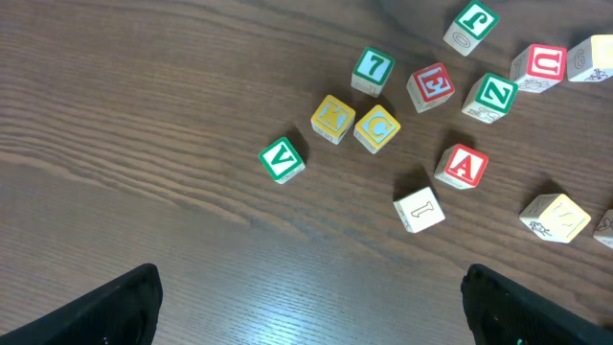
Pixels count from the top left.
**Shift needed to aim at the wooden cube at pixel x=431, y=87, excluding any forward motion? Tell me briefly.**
Move 10.8 centimeters to the right and 1.9 centimeters up.

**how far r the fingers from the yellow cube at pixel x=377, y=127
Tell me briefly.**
roughly 20.2 centimeters

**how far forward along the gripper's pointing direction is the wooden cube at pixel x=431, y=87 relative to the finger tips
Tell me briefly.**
About 20.8 centimeters, forward only.

